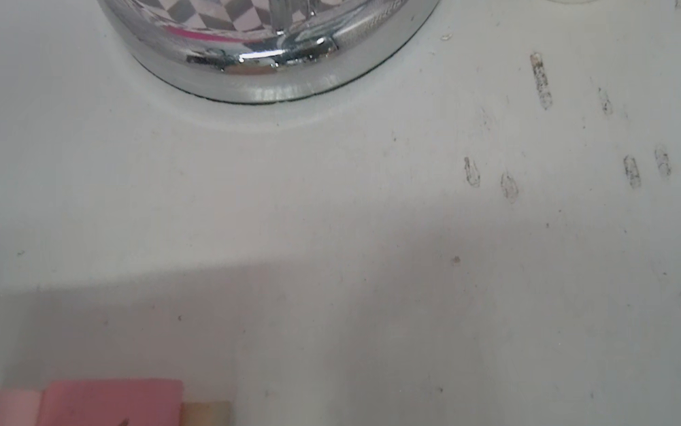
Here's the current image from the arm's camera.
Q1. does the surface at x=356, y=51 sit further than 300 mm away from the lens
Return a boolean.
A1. false

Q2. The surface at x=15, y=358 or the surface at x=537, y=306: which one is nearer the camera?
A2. the surface at x=537, y=306

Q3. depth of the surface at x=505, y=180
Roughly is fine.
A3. approximately 148 mm

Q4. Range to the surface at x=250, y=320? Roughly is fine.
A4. approximately 145 mm

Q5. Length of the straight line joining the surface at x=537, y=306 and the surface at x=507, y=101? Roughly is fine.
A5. approximately 68 mm

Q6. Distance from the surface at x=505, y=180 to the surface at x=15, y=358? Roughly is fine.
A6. approximately 169 mm

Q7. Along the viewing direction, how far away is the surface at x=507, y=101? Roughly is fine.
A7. approximately 158 mm

